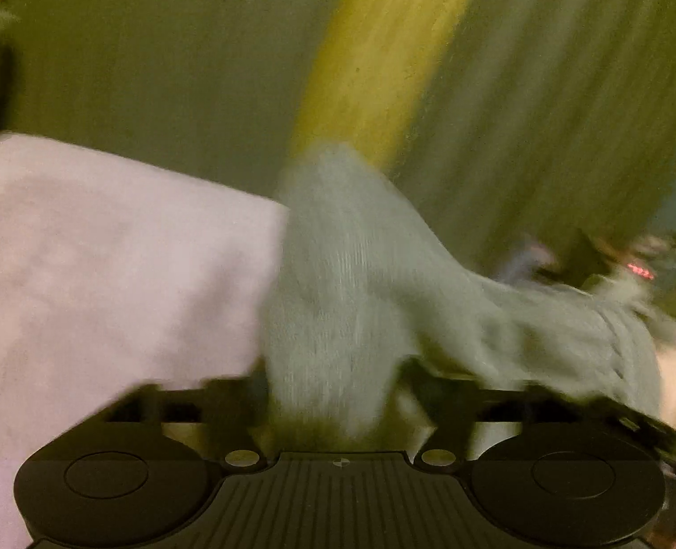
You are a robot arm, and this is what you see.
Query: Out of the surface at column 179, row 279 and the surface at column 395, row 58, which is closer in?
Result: The surface at column 179, row 279
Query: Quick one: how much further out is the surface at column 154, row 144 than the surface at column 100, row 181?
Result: 25.8 inches
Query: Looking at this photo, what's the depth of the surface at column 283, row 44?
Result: 31.1 inches
